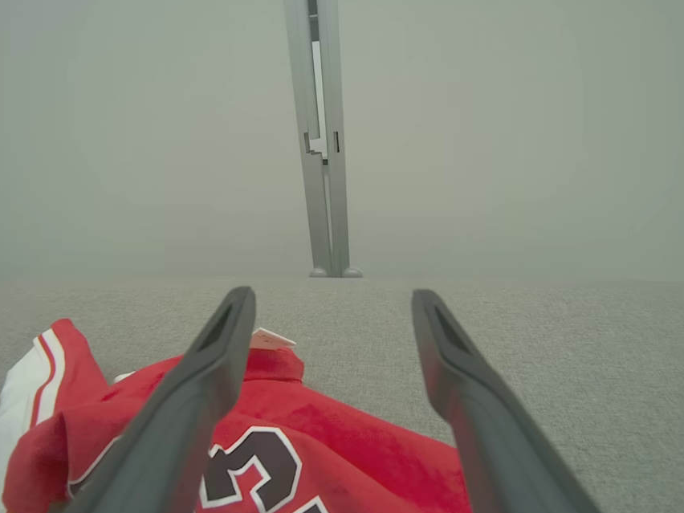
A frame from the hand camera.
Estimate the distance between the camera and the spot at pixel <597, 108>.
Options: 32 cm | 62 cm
62 cm
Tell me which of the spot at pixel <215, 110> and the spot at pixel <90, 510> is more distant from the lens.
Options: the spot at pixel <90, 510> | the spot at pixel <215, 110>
the spot at pixel <215, 110>
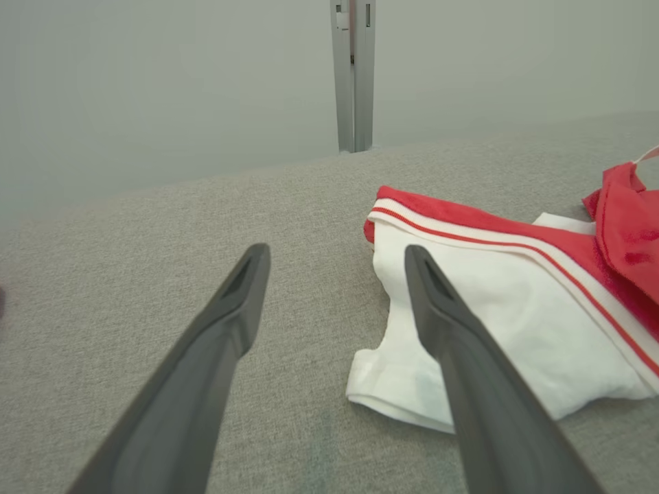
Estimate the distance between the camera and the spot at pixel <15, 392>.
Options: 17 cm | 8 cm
17 cm
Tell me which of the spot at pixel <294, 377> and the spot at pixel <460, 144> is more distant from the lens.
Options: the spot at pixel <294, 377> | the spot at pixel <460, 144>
the spot at pixel <460, 144>
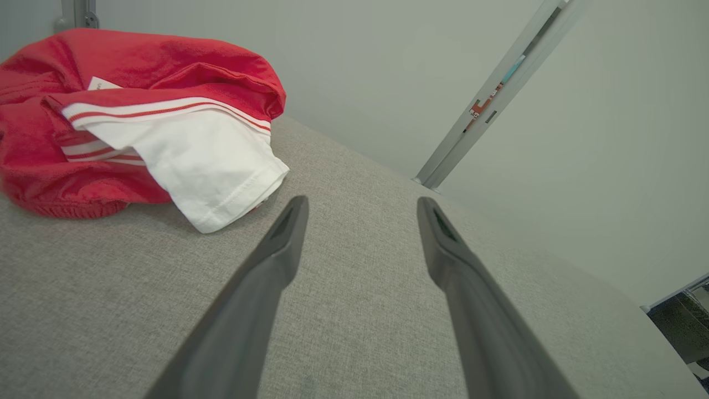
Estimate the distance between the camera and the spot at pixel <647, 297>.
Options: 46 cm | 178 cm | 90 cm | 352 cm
90 cm
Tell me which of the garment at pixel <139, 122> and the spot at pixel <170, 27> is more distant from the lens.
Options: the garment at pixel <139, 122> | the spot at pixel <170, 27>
the spot at pixel <170, 27>
